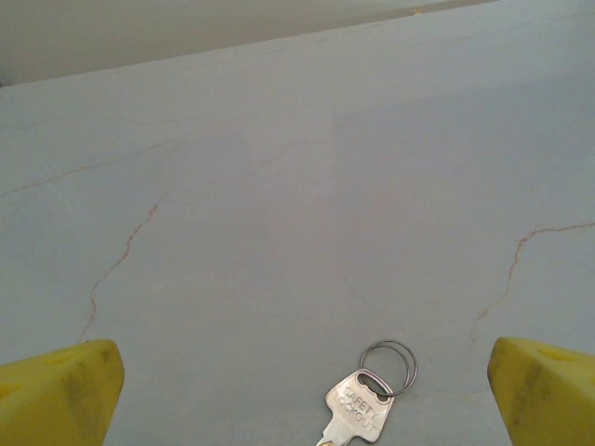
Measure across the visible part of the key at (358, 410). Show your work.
Physical size ≈ 2.2 cm
Edge pixels: (327, 404), (385, 416)
Size in pixels = √((385 - 327)² + (416 - 404)²) = 59 px
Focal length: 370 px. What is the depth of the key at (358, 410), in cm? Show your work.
Distance from the camera = focal length × physical size / size in pixels = 370 × 2.2 / 59 = 13.8 cm
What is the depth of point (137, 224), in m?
0.223
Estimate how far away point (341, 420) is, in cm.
13.7
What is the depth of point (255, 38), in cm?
39.9
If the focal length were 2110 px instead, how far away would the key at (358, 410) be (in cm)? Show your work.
Distance from the camera = focal length × physical size / size in pixels = 2110 × 2.2 / 59 = 78.7 cm
